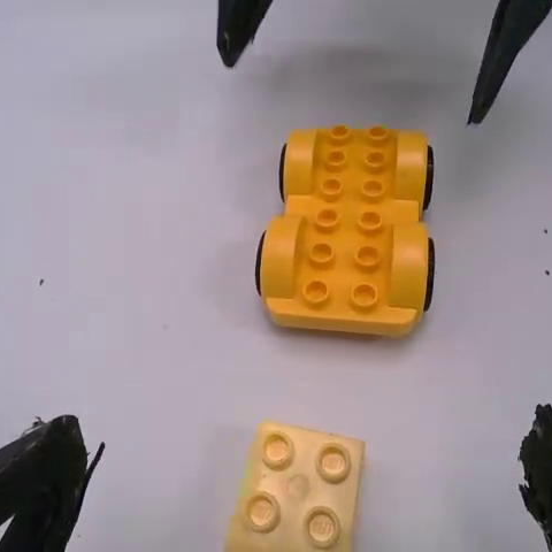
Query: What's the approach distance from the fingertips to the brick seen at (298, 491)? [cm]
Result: 1.4
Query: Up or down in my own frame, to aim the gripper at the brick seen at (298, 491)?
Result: down
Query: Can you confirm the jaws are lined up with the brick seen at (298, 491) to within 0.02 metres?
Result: No.
